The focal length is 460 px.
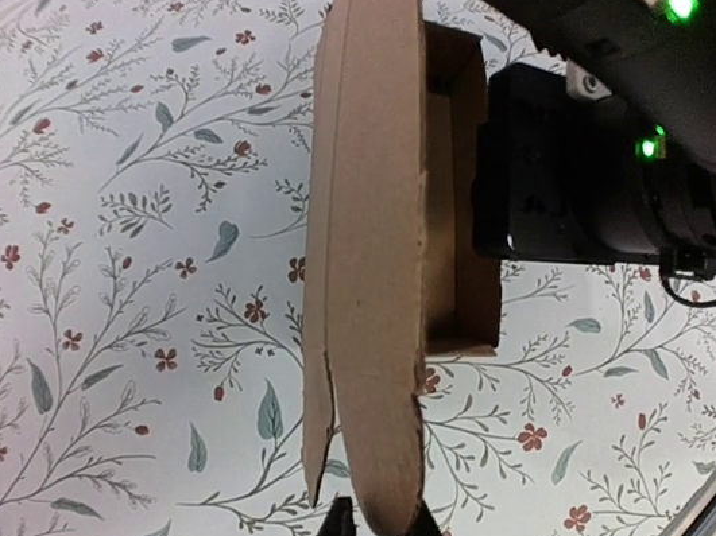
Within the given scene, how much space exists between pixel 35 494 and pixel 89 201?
0.19m

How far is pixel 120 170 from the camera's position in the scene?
0.903ft

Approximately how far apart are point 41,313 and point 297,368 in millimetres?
165

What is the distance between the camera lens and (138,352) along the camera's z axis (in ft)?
0.78

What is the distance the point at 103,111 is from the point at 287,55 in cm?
14.5

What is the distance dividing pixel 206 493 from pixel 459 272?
18.5 cm

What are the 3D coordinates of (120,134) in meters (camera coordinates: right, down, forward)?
(-0.167, -0.094, 0.285)

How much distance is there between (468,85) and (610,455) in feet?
0.81

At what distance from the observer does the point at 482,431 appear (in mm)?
244

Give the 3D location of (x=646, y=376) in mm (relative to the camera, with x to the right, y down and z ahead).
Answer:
(197, 74, 266)

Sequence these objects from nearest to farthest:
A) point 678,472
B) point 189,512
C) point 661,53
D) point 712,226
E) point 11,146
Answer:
point 661,53, point 712,226, point 189,512, point 678,472, point 11,146

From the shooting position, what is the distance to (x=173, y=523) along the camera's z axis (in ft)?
0.68

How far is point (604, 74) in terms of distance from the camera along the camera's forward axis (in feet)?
0.20

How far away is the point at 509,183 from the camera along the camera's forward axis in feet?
0.46

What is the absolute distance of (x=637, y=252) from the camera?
137 mm

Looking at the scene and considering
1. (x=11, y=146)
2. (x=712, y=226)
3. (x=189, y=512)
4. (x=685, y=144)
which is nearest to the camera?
(x=685, y=144)

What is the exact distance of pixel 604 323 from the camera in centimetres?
27.6

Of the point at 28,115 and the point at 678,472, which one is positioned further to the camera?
the point at 28,115

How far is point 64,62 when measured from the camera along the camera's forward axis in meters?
0.30

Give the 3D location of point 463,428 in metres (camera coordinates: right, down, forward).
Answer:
(0.059, 0.091, 0.244)

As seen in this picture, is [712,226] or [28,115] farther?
[28,115]

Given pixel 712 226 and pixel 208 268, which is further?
pixel 208 268

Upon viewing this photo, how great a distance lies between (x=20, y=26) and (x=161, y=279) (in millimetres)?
321
